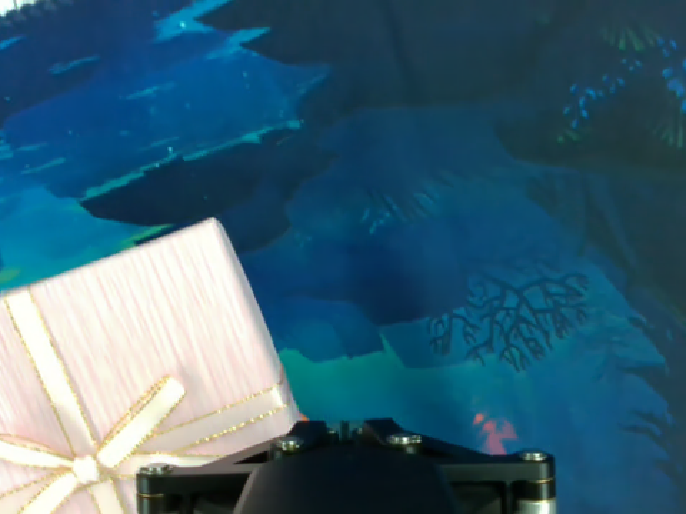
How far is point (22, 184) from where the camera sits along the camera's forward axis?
1.059 feet

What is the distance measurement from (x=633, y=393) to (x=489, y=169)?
0.128m

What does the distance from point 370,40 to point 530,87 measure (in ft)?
0.254

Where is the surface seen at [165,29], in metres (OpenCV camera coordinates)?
(-0.084, -0.108, 0.310)

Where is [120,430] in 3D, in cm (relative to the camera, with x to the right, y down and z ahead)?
(-8.2, 6.4, 23.9)

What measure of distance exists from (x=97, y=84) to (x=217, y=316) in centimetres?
14.7

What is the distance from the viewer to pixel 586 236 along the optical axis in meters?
0.304

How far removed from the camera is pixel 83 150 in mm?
319

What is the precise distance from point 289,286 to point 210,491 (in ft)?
0.642

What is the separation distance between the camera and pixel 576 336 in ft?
1.014

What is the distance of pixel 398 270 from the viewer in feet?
1.025

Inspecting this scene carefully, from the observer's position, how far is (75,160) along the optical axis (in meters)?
0.320

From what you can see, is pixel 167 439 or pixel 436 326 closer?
pixel 167 439

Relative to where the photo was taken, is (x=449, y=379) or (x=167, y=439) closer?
(x=167, y=439)

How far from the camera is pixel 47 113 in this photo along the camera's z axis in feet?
1.045

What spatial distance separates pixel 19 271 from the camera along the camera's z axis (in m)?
0.327

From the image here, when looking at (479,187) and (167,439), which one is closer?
(167,439)

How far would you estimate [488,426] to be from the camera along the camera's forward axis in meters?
0.316

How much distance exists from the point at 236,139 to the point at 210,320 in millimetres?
107

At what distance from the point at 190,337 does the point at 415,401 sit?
0.416ft

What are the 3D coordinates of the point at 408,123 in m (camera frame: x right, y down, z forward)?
(0.031, -0.063, 0.306)
